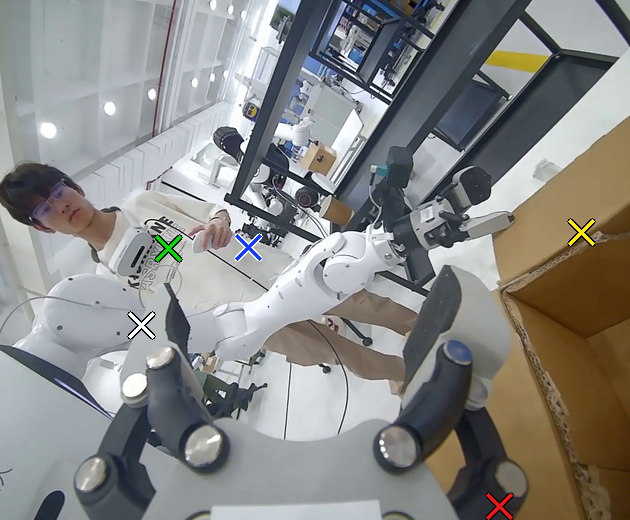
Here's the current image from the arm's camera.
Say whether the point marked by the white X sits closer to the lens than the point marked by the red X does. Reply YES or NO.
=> NO
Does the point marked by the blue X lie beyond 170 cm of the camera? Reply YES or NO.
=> NO
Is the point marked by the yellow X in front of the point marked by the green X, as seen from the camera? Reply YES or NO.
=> YES
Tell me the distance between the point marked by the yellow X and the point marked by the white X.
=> ~30.6 cm
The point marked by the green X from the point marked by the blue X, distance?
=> ~23.9 cm
